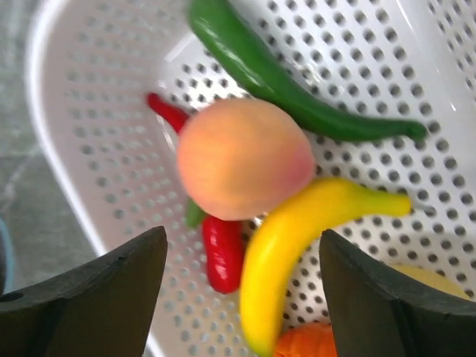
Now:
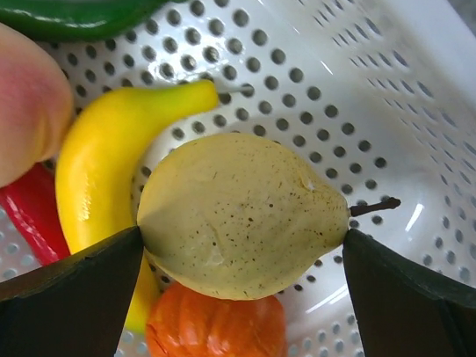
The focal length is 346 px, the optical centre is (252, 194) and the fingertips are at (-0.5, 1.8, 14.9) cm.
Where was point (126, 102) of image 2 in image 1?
[345, 192]
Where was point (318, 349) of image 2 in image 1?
out of view
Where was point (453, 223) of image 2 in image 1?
out of view
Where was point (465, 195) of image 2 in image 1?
out of view
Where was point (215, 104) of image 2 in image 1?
[403, 213]
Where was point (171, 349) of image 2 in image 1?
out of view
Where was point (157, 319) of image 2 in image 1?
[292, 353]
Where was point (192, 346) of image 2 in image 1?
out of view
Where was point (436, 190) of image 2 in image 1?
out of view
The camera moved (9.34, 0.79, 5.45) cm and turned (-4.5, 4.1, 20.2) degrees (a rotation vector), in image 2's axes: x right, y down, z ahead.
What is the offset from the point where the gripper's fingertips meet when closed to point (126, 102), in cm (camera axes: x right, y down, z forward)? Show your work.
Same point in image 1: (345, 192)
Lens distortion: small
Corrected for the turn = (345, 192) rotated by (4.5, -4.1, -20.2) degrees = (309, 138)
Disparity in x = 309 - 126 = 183 px
Pixels from centre = 309 - 252 = 57 px
Depth = (focal length * move right - pixels from centre * move ahead) / disparity = (346 * 9.34 - 57 * 5.45) / 183 = (3231.64 - 310.65) / 183 = 2920.99 / 183 = 16.0 cm
Right of the camera = (x - centre x) * depth / focal length = (126 - 252) * 16.0 / 346 = -5.8 cm
Down from the camera = (y - centre y) * depth / focal length = (102 - 194) * 16.0 / 346 = -4.3 cm
Offset = (right, down, depth) - fingertips = (-5.8, -4.3, 16.0) - (-0.5, 1.8, 14.9) = (-5.3, -6.1, 1.1) cm
Between the fingers? no
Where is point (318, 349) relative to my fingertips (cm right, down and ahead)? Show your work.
Same point in image 1: out of view, so can't triangulate
Depth by eye ~ 19.7 cm
Right of the camera = (x - centre x) * depth / focal length = (318 - 252) * 19.7 / 346 = 3.8 cm
Down from the camera = (y - centre y) * depth / focal length = (349 - 194) * 19.7 / 346 = 8.8 cm
Offset = (right, down, depth) - fingertips = (3.8, 8.8, 19.7) - (-0.5, 1.8, 14.9) = (4.3, 7.0, 4.8) cm
Between the fingers? no
